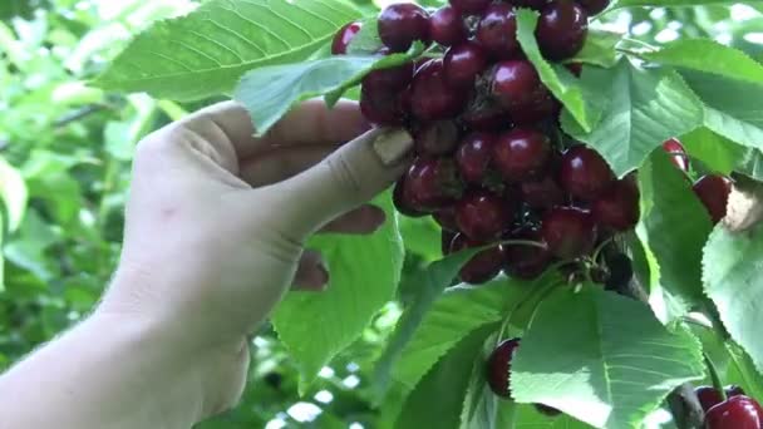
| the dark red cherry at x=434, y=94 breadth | 0.023 metres |
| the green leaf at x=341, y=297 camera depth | 0.833 metres |
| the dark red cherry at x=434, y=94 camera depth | 0.683 metres |
